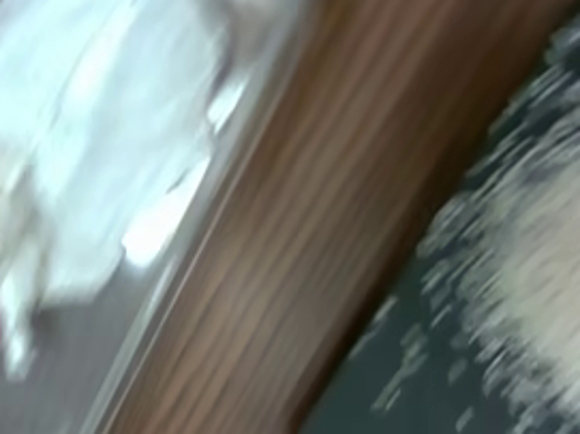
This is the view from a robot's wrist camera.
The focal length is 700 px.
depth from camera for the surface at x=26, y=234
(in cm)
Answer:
About 32.7 cm.
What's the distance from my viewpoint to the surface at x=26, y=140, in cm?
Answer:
About 33.2 cm.
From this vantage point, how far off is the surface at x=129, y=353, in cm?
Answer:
About 36.1 cm.
